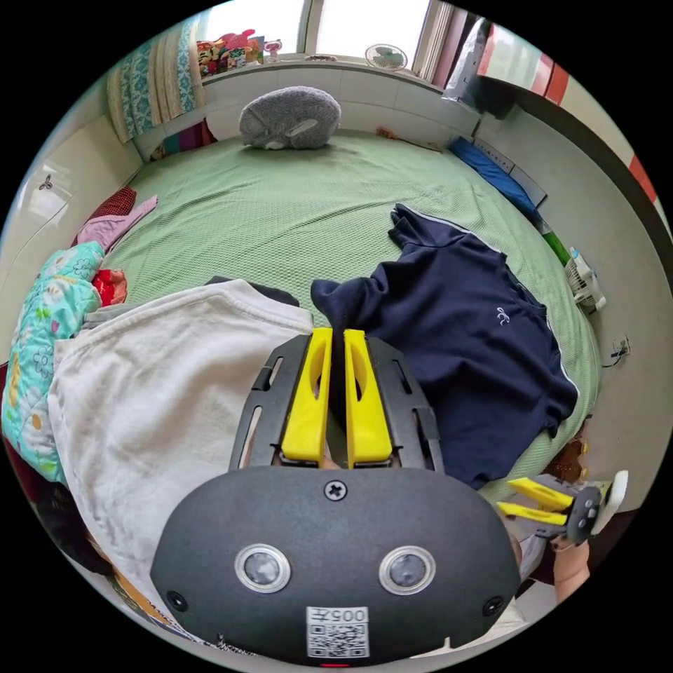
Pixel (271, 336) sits 14.4cm from the camera.
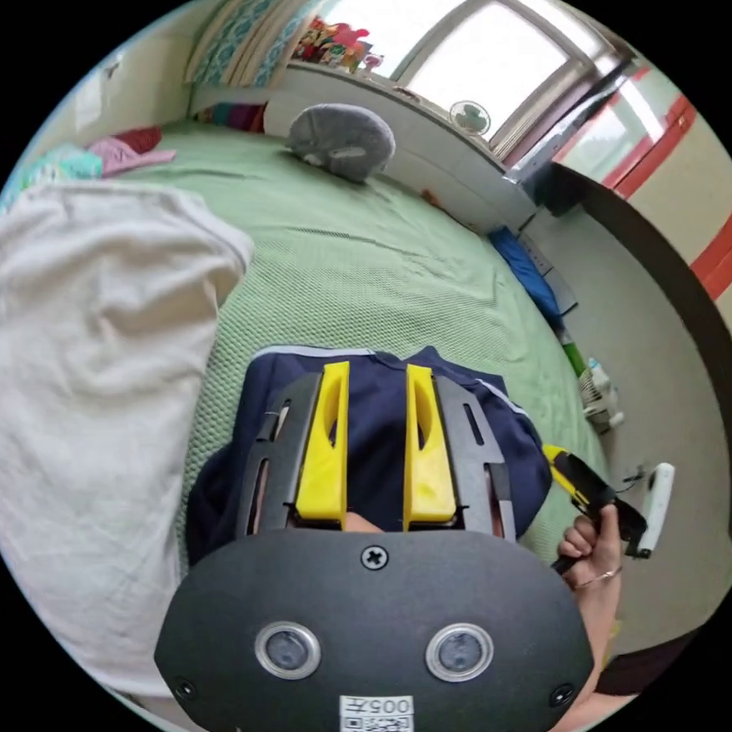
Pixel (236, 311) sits 24.4cm from the camera.
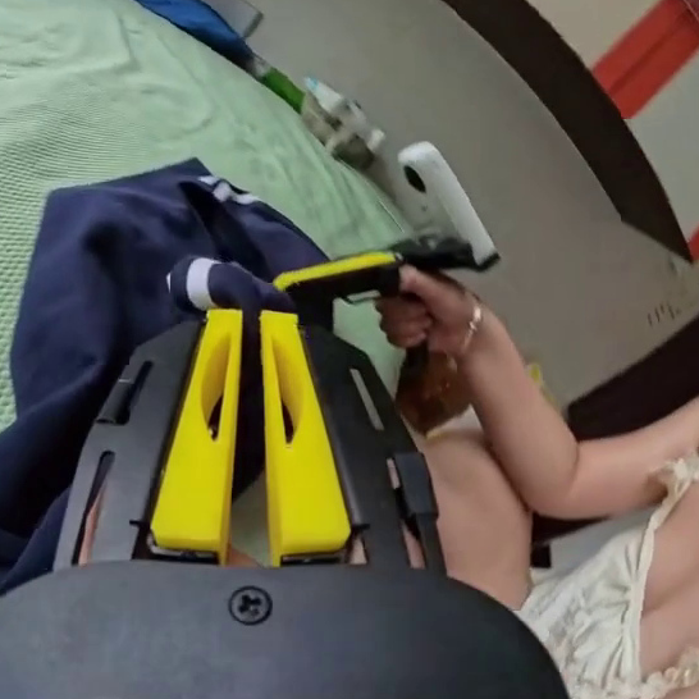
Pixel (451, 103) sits 97.1cm from the camera.
